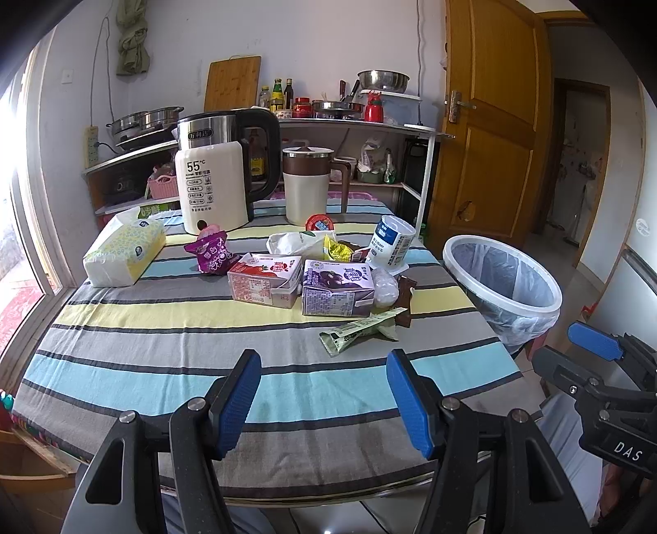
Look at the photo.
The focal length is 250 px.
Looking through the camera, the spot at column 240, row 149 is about 37.3 centimetres away.
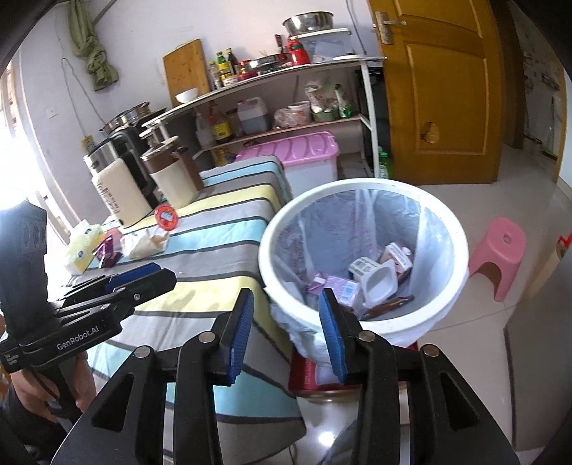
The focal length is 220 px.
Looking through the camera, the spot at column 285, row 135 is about 120.4 centimetres away.
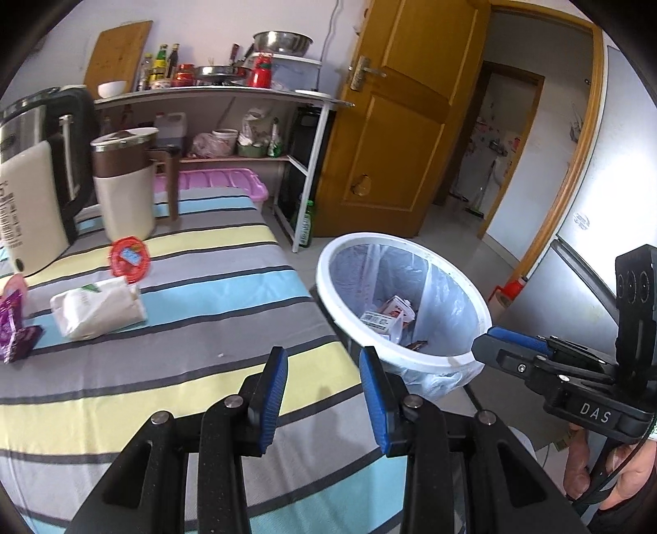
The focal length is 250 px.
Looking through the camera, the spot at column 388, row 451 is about 6.6 centimetres away.
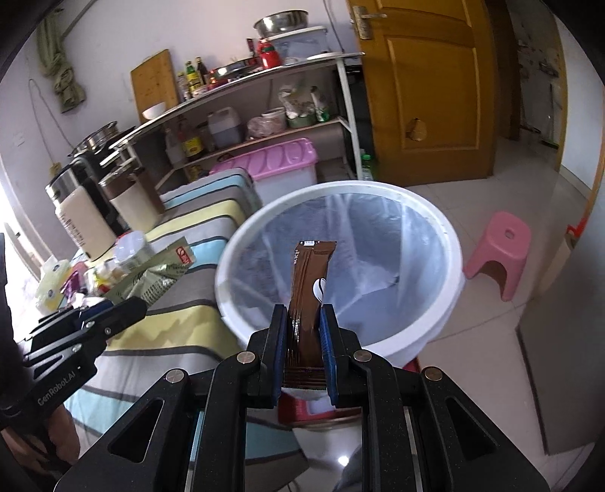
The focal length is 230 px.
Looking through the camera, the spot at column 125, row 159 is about 81.3 centimetres away.
